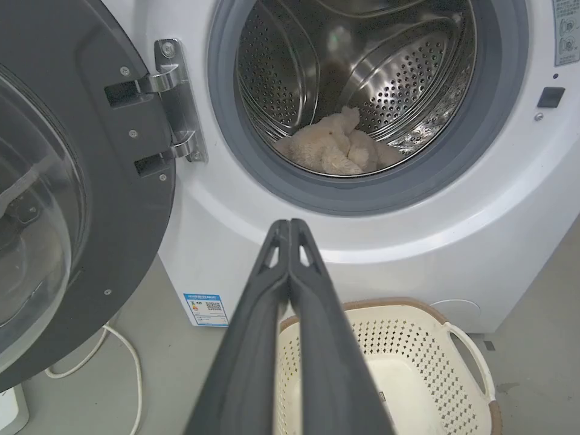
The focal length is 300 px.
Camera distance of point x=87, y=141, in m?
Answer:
0.268 m
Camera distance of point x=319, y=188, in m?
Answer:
0.445 m
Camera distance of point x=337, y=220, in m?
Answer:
0.438 m
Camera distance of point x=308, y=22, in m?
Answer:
0.594 m
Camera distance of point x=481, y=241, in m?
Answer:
0.413 m
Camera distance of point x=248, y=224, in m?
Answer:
0.452 m
